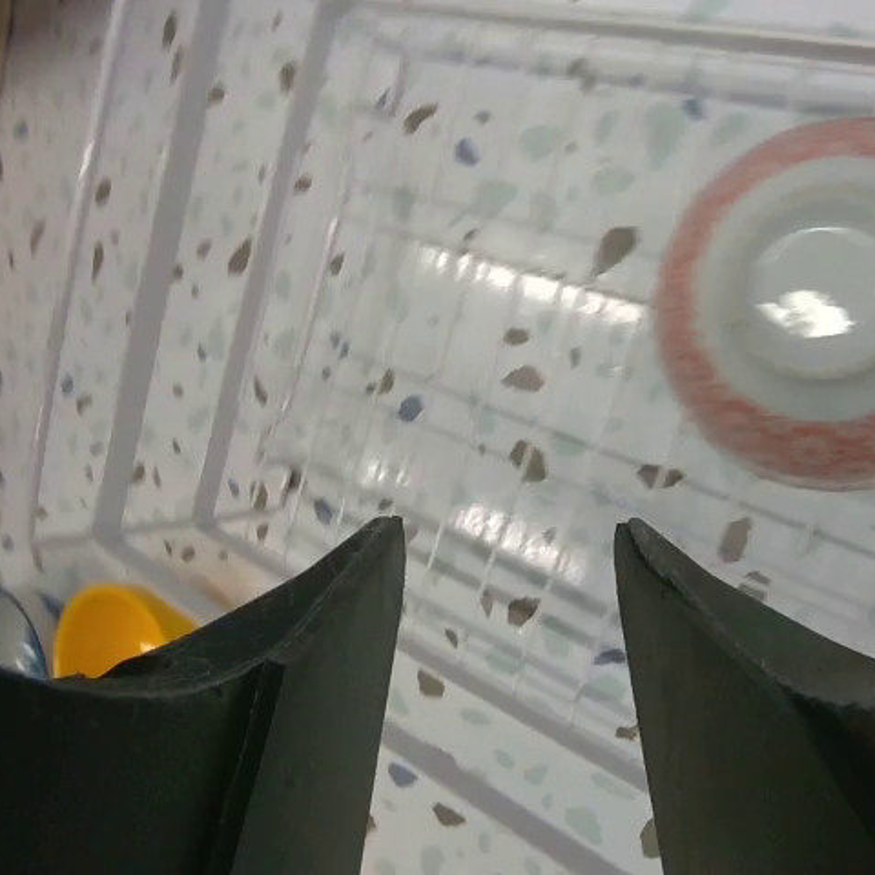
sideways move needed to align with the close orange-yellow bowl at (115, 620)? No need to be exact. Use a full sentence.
I need to move sideways to line up with the close orange-yellow bowl at (115, 620), and the move is 24 cm to the left.
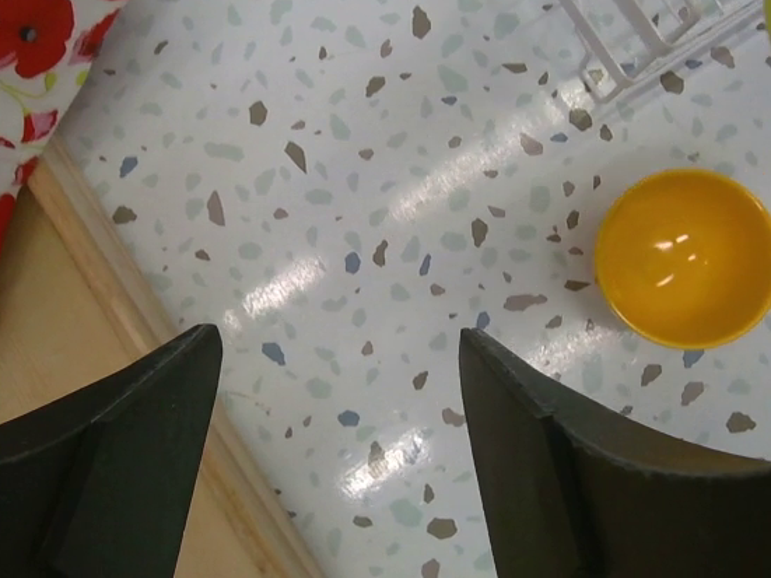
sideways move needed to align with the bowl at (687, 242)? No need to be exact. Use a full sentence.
I need to move sideways to line up with the bowl at (687, 242), and the move is 23 cm to the right.
